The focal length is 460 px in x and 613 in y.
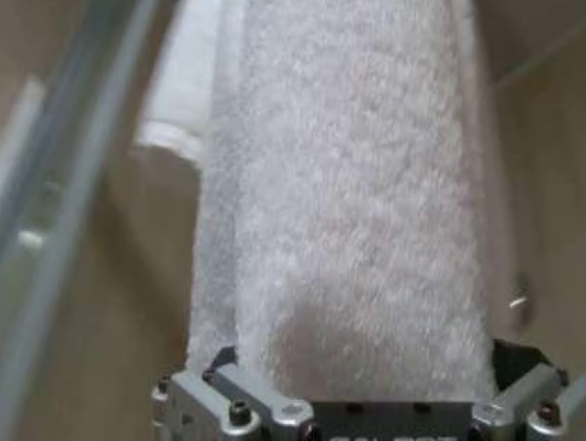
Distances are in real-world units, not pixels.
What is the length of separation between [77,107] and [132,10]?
10.7cm

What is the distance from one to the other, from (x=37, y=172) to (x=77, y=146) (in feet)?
0.111

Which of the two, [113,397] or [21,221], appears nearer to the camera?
[21,221]

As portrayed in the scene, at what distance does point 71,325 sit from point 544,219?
3.013 feet

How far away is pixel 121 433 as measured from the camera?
805 mm

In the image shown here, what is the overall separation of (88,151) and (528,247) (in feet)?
2.901

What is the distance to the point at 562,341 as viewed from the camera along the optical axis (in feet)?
2.815

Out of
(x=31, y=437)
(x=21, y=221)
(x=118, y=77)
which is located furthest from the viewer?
(x=31, y=437)

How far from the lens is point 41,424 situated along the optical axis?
72.6 cm

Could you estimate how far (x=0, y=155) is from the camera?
2.546 ft

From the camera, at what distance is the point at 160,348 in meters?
0.887

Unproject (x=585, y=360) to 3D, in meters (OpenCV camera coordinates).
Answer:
(0.556, 0.200, 0.815)

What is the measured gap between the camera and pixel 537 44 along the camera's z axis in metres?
1.025

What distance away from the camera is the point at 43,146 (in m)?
0.433

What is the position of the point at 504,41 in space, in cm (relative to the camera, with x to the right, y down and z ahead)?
(50.8, -32.0, 103.5)

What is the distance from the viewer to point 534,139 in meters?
1.014

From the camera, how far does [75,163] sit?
0.409 metres

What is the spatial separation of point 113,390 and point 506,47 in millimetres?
985

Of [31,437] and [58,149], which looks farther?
[31,437]

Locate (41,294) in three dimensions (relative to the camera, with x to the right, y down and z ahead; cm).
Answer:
(-17.7, 3.9, 36.0)

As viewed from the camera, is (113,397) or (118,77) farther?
(113,397)

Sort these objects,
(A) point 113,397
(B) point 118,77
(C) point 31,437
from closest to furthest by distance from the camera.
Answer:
(B) point 118,77
(C) point 31,437
(A) point 113,397

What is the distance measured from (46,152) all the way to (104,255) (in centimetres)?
45.4
